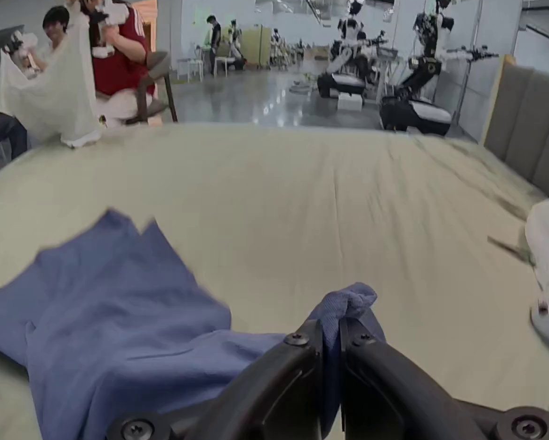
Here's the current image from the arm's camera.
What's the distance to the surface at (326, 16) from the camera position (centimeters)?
553.8 cm
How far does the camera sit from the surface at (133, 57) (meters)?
1.098 m
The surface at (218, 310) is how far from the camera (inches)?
11.7 in
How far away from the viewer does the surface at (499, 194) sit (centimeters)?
47.7 cm
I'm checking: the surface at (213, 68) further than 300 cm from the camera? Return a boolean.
true
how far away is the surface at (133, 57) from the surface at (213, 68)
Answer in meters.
5.388 m
